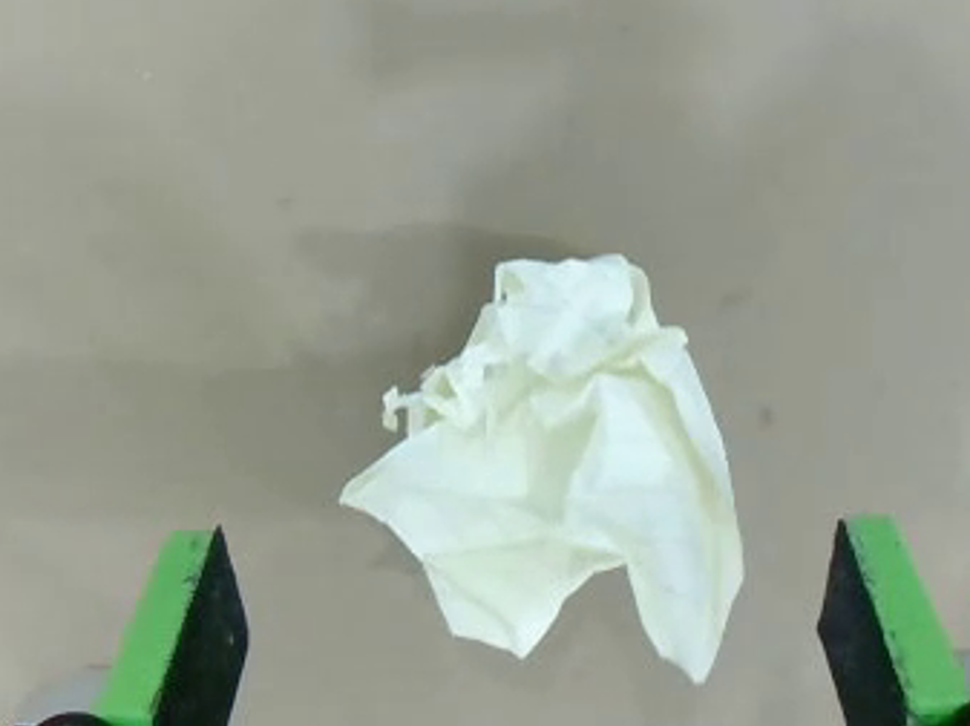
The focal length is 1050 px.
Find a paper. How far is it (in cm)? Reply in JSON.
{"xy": [559, 459], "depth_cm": 16.3}
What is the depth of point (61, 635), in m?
0.211
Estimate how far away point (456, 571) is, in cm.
18.0
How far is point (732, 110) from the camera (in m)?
0.183
